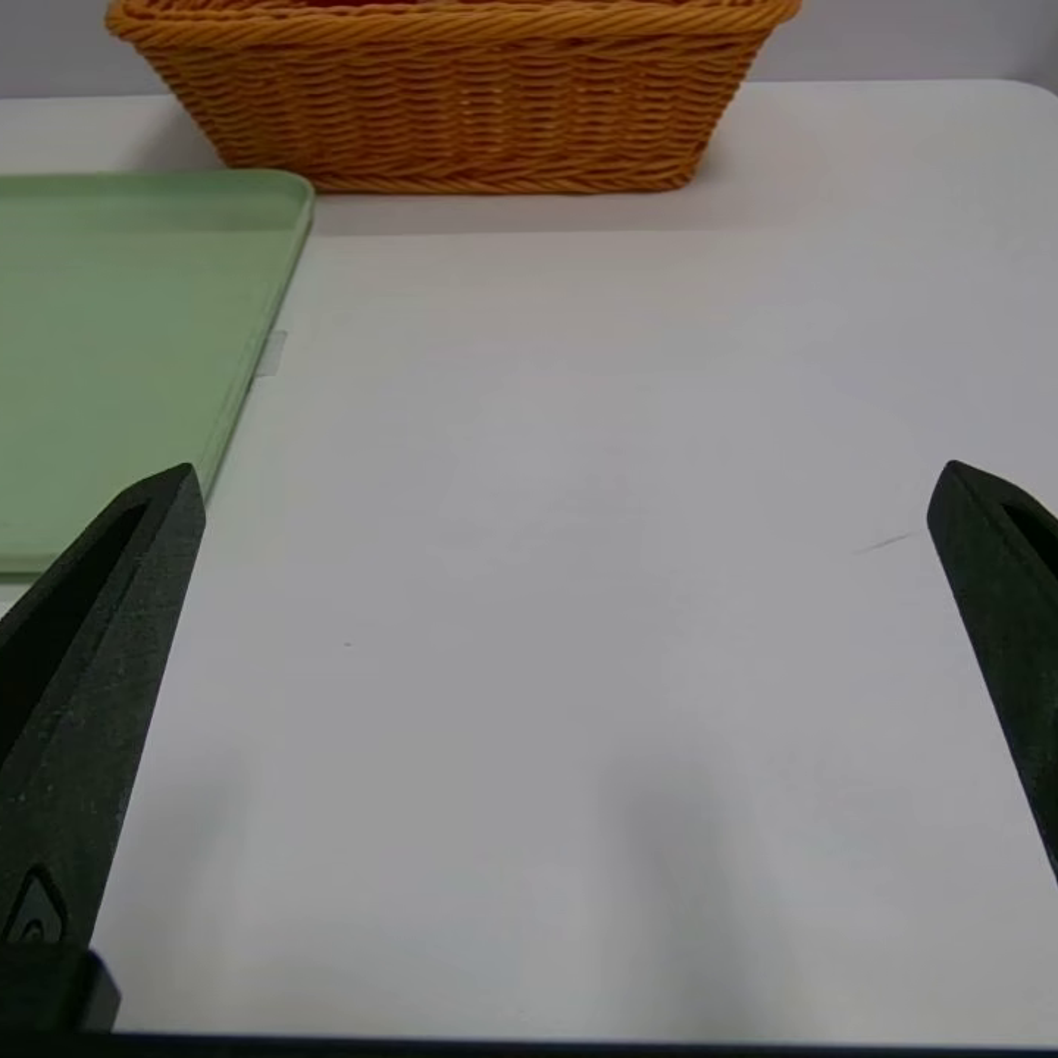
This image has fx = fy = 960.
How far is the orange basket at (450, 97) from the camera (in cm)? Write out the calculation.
True size ≈ 24.1 cm
Opposite edges: (178, 96), (731, 96)
Apparent size = 731 − 178 = 553 px
Depth = focal length × true size / apparent size = 960 × 24.1 / 553 = 41.8 cm
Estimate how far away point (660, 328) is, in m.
0.36
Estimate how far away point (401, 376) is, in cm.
34.1
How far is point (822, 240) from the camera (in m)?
0.41
